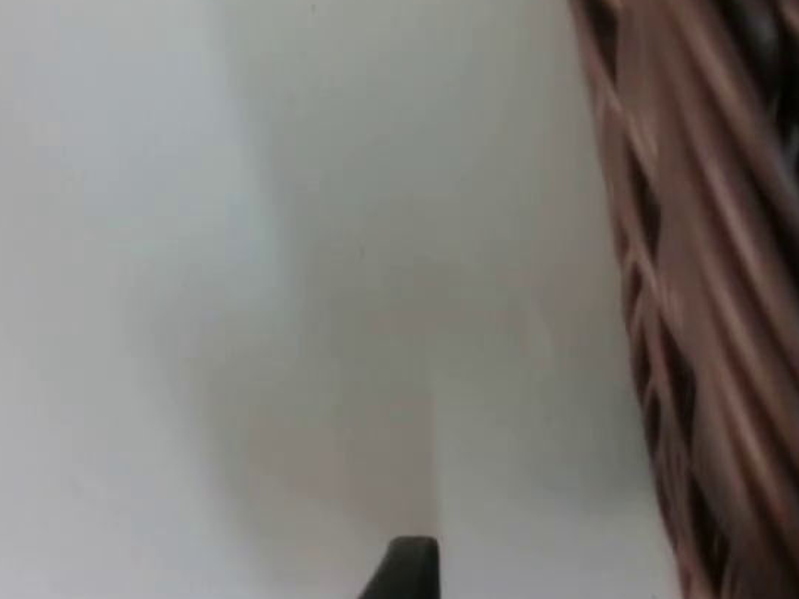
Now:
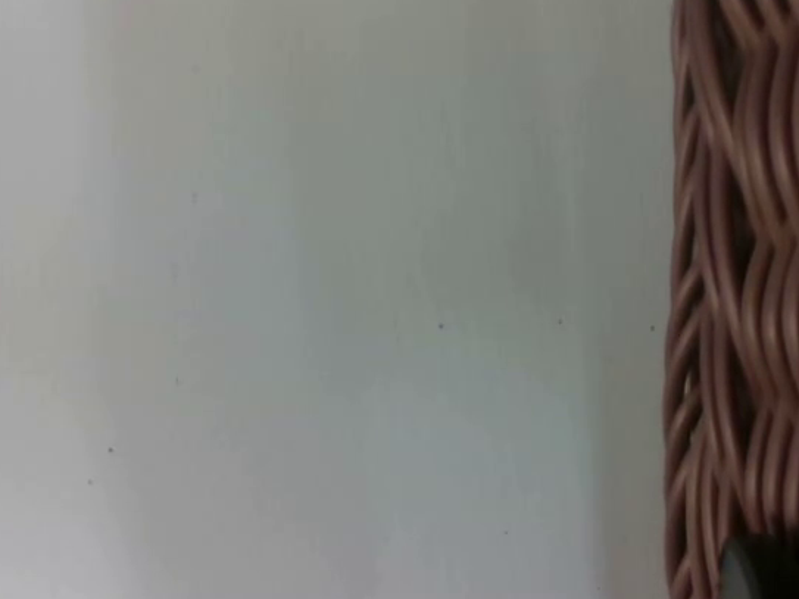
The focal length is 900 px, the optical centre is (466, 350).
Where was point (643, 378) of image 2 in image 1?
out of view
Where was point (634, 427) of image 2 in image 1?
out of view
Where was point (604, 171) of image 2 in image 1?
out of view
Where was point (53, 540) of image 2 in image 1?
out of view
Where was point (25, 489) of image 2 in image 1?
out of view
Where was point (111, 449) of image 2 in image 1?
out of view
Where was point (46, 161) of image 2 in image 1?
out of view
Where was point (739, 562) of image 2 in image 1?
on the gripper
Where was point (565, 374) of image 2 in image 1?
out of view
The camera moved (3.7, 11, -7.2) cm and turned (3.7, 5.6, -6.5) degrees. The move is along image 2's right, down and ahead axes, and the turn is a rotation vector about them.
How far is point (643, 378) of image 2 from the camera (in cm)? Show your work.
In image 1: out of view, so can't triangulate
Depth by eye ≈ 26.2 cm
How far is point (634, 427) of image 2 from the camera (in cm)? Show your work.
In image 1: out of view, so can't triangulate
Depth by eye ≈ 26.1 cm
